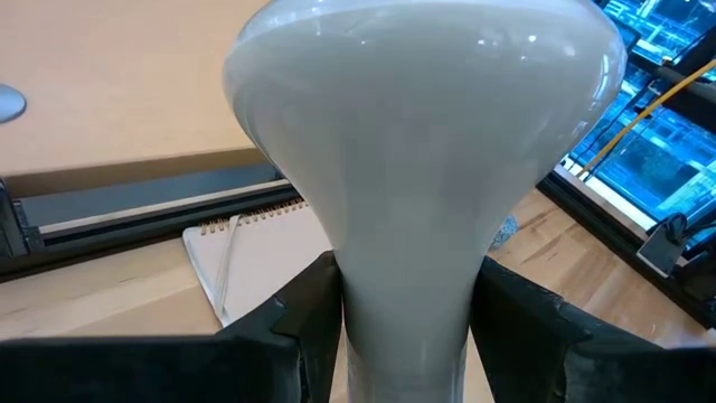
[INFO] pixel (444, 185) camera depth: 70 mm
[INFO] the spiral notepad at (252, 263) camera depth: 310 mm
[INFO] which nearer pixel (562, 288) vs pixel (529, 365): pixel (529, 365)
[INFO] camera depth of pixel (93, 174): 312 mm
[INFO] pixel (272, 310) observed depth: 68 mm
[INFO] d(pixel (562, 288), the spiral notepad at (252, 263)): 391 mm
